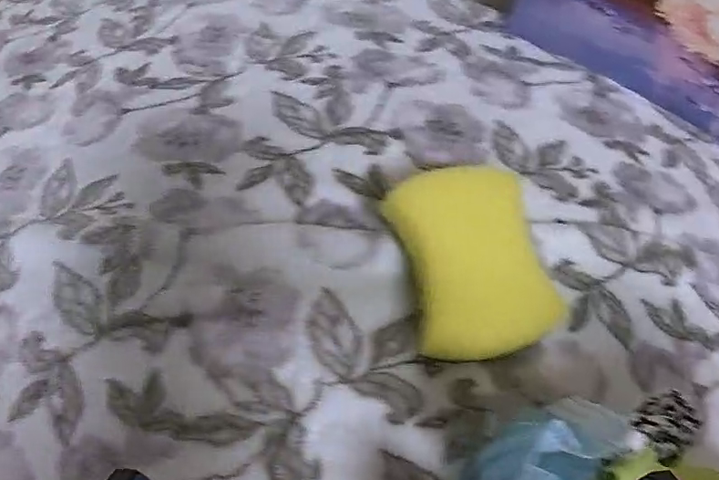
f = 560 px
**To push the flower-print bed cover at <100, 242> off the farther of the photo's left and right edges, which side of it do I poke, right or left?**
left

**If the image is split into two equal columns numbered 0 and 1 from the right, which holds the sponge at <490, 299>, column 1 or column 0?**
column 0

